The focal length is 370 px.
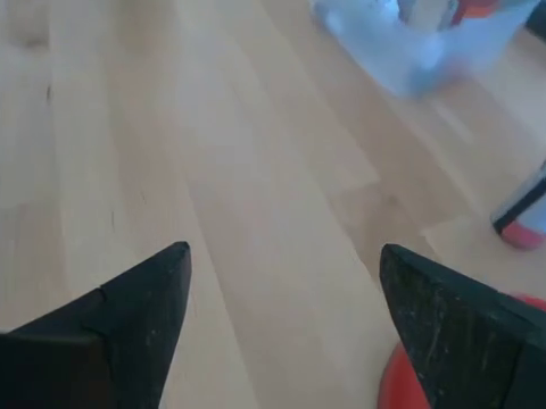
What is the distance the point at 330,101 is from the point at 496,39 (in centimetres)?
14.9

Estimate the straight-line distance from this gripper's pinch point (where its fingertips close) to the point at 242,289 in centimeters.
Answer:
13.0

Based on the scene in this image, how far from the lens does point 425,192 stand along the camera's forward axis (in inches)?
10.93

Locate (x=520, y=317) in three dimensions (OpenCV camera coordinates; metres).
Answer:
(0.044, 0.020, 0.067)

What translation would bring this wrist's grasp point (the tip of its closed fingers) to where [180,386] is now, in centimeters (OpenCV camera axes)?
(-5.6, 8.3, 9.0)

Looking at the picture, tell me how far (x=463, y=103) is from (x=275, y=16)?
217mm

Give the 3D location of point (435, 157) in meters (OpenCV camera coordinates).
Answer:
(0.128, -0.038, 0.297)

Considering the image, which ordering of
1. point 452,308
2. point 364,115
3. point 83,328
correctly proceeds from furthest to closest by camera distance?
1. point 364,115
2. point 452,308
3. point 83,328

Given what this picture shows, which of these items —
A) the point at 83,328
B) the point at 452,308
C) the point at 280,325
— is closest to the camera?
the point at 83,328

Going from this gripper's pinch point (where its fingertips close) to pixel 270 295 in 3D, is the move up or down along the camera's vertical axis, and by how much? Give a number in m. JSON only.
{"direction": "down", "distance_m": 0.039}

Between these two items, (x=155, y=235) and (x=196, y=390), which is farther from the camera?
(x=155, y=235)

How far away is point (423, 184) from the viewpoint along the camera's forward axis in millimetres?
282

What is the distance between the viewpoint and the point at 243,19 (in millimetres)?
399

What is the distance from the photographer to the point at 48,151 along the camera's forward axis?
0.952ft

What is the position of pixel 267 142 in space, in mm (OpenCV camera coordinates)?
(-5, -51, 301)

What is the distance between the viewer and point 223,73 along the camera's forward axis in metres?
0.349

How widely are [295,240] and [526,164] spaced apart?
0.196m

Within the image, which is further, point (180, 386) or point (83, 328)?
point (180, 386)

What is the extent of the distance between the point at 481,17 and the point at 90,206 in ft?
1.126

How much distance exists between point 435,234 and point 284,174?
0.114 metres

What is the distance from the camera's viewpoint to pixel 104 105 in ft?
1.053

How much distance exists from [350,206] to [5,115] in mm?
311

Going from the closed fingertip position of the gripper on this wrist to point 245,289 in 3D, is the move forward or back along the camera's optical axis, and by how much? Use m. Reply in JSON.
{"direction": "forward", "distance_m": 0.122}

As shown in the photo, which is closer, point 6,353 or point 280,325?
point 6,353

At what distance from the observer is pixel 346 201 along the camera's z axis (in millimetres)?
271

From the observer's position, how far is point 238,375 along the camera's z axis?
20.4 cm

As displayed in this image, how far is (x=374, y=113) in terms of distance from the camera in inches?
12.71
